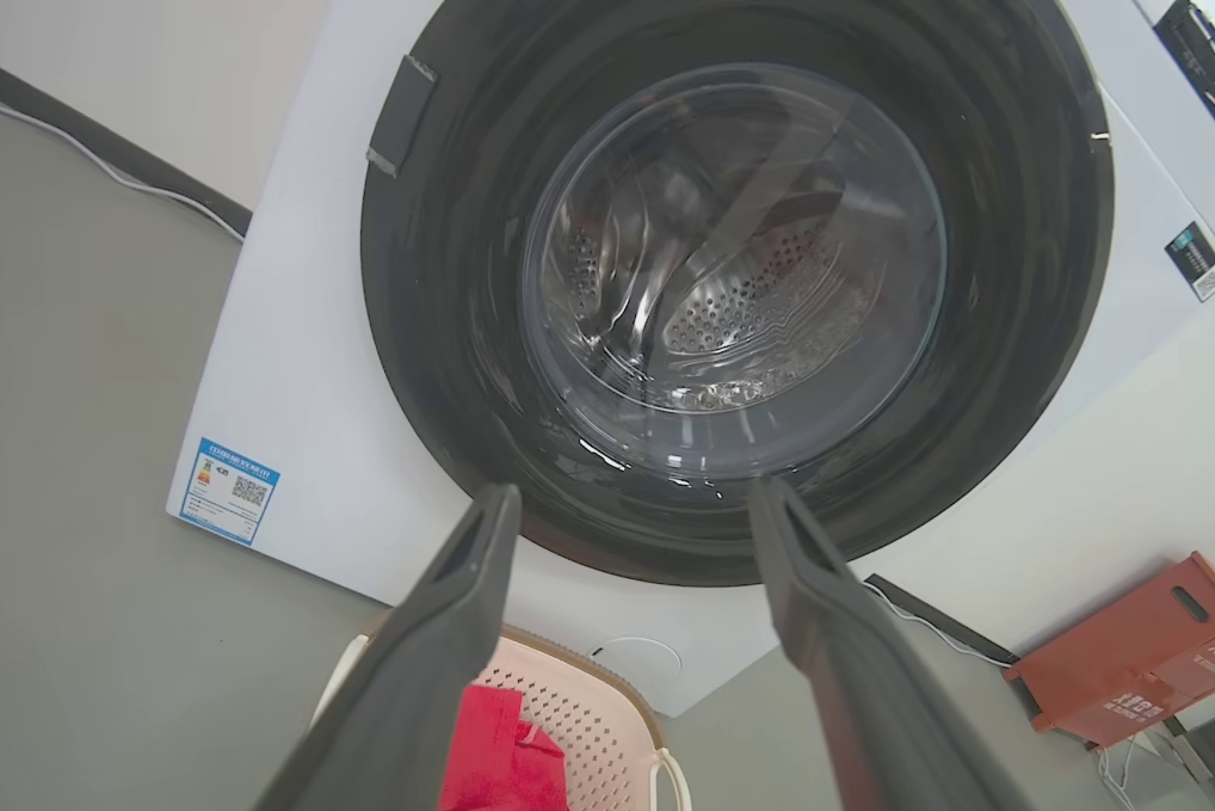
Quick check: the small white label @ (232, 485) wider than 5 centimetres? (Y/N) Y.
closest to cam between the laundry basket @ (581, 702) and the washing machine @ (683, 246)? The washing machine.
